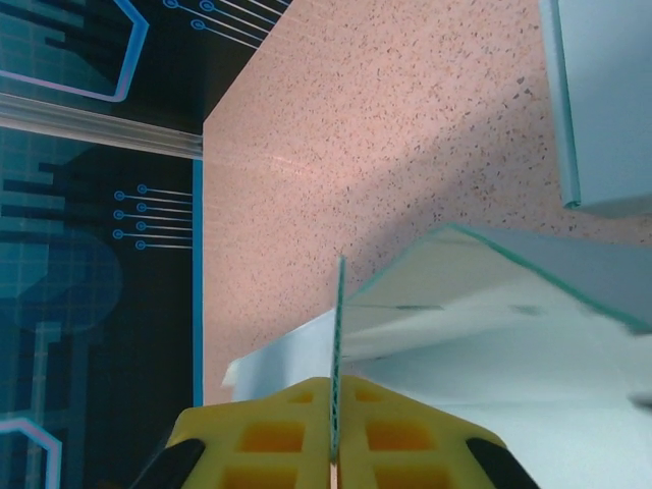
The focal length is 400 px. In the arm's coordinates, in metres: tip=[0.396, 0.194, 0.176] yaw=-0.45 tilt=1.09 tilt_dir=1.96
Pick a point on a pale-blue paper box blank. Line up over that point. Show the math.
Pale-blue paper box blank: at (598, 40)
Going straight down, the gripper lands at: (615, 354)
Error right in the image ~ 0.023 m (as if seen from straight overhead; perspective puts the point's pixel left of the landing spot)
Error up in the image ~ 0.129 m
Image right, in the arm's axes = (cos(yaw), sin(yaw)) = (cos(-0.45), sin(-0.45)) = (0.900, -0.435)
Image up, in the arm's axes = (-sin(yaw), cos(yaw)) = (0.435, 0.900)
Move = error right * image right + error up * image up = 0.023 * (0.900, -0.435) + 0.129 * (0.435, 0.900) = (0.077, 0.106) m
Goal = tip + move = (0.396, 0.194) + (0.077, 0.106) = (0.473, 0.300) m
Distance to move = sqrt(0.077**2 + 0.106**2) = 0.131 m
Lined up already (within 0.02 m)? 0.131 >= 0.02, so no
